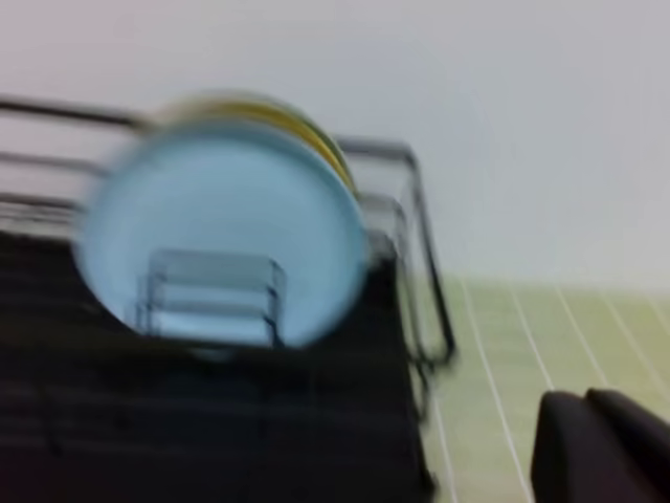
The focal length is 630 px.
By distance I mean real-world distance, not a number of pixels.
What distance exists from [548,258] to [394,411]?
195 millimetres

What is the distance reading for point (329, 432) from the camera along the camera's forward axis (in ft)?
1.454

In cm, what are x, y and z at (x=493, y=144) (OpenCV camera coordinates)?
(13.1, -9.8, 49.5)

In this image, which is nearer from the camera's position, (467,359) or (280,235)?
(280,235)

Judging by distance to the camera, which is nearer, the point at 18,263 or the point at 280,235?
the point at 280,235

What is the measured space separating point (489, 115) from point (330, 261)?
17.2 cm

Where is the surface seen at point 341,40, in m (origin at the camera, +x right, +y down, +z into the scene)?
(0.013, -0.168, 0.469)

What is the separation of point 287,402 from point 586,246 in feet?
0.922

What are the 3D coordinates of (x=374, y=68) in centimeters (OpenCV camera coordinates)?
(3.7, -15.0, 47.6)

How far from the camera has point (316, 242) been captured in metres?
0.427

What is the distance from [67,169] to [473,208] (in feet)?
1.155

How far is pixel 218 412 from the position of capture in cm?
44.5

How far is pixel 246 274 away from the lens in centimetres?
44.0

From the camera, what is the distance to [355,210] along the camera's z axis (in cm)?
41.0

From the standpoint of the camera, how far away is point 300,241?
42.8 centimetres

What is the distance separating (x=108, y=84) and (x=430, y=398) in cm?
35.5

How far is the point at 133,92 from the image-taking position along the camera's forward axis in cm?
51.4

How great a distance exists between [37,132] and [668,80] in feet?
1.623

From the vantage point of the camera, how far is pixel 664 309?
57.4 centimetres

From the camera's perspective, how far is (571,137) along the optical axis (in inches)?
19.12
